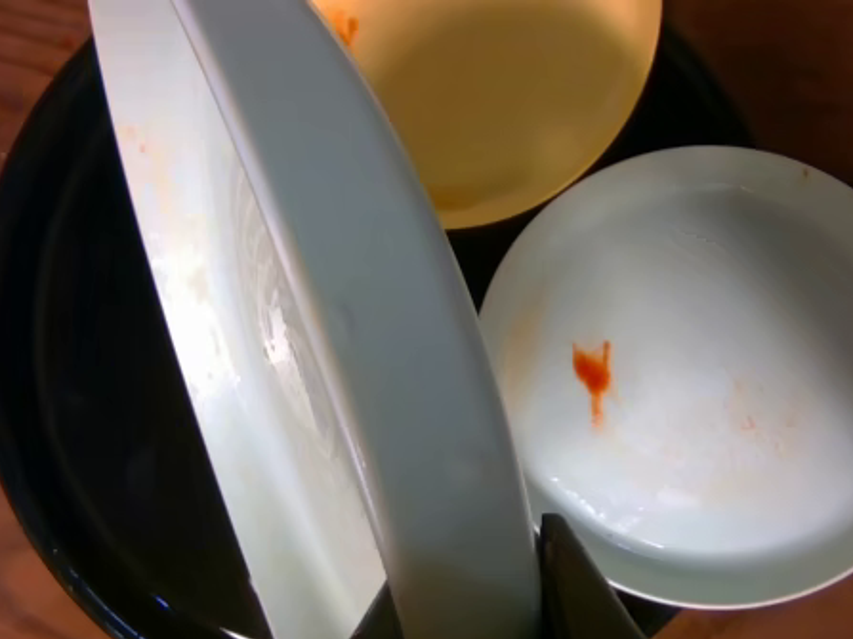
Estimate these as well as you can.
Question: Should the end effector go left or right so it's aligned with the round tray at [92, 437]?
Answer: Left for the round tray.

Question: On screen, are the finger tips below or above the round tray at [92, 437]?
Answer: In the image, the finger tips are below the round tray at [92, 437].

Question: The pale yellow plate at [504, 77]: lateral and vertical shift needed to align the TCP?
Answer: Translate 1 centimetre right and 6 centimetres up.

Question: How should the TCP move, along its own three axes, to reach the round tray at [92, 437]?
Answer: The gripper should go 18 centimetres left, 9 centimetres down and 17 centimetres forward.

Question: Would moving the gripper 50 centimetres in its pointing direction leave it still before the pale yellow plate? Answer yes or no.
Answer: no

